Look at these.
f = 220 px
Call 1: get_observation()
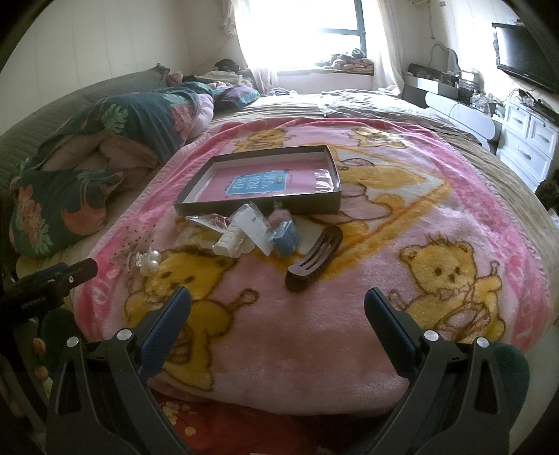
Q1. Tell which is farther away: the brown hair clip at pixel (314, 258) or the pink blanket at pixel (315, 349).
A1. The brown hair clip.

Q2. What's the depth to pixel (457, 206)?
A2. 0.324 metres.

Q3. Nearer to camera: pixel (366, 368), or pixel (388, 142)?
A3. Pixel (366, 368).

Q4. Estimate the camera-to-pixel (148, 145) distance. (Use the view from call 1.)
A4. 0.544 metres.

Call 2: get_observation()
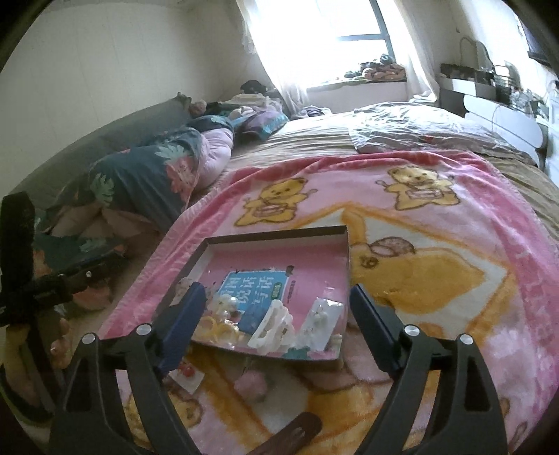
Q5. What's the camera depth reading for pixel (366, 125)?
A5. 0.920 metres.

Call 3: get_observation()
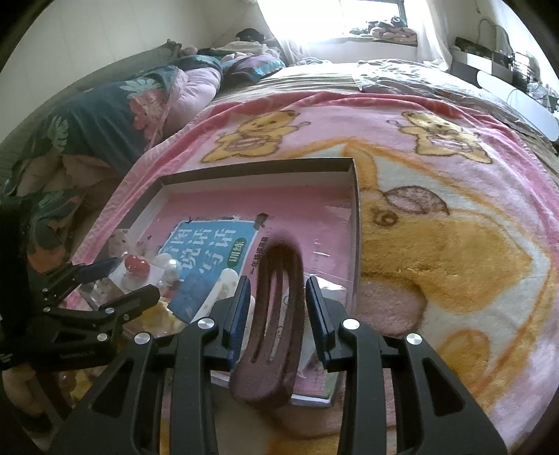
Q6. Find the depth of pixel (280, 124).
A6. 0.414 metres.

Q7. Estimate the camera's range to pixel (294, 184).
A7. 0.255 metres.

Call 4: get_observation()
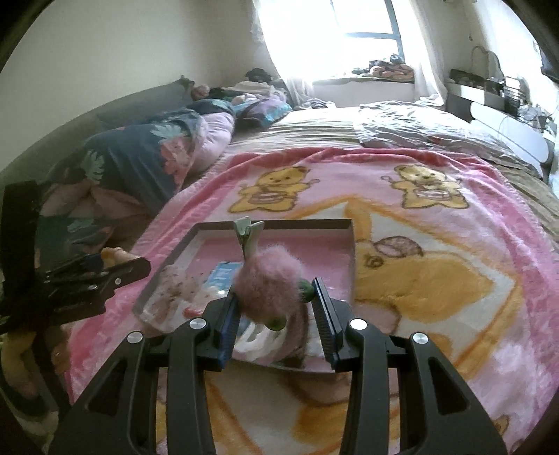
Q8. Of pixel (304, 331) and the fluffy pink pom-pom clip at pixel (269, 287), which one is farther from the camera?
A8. Pixel (304, 331).

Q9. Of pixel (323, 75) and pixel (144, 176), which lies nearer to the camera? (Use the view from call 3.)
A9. Pixel (144, 176).

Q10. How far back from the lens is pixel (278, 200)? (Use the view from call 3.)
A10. 0.249 metres.

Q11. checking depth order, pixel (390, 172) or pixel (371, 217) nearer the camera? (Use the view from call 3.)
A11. Pixel (371, 217).

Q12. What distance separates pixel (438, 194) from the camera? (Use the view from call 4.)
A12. 0.365 metres.

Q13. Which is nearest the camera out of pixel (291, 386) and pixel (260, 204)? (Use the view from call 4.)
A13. Pixel (291, 386).

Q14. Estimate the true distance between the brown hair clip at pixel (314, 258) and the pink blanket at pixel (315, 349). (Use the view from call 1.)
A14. 0.115 metres.

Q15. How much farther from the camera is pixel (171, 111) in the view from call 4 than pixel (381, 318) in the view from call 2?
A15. 0.645 metres.

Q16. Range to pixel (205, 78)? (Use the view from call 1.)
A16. 1.915 metres.

